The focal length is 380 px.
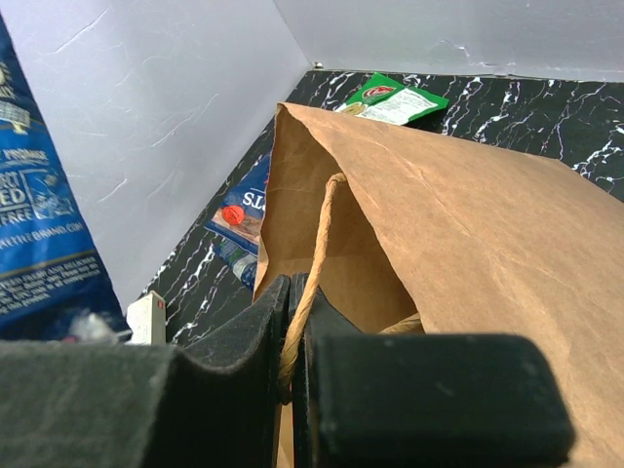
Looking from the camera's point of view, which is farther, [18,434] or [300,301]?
[300,301]

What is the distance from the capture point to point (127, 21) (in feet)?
1.92

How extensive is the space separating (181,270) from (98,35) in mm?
389

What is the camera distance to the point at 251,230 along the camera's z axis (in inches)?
20.15

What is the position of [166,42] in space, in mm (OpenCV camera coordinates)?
(-244, -326, 634)

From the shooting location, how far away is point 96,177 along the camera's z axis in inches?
24.61

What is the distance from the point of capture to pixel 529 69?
21.64 inches

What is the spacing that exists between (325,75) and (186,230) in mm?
422

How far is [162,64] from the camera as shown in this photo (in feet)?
2.10

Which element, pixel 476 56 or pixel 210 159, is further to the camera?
pixel 210 159

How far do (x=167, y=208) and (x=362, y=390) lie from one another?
2.470ft

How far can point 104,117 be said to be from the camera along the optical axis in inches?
23.85

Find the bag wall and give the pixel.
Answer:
[458, 224]

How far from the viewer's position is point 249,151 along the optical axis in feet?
2.55

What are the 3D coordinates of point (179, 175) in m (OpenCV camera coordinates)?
(-0.251, -0.117, 0.724)

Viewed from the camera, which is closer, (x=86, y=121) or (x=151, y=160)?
(x=86, y=121)

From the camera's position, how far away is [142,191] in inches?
26.96

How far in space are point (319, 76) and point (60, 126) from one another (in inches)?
19.10
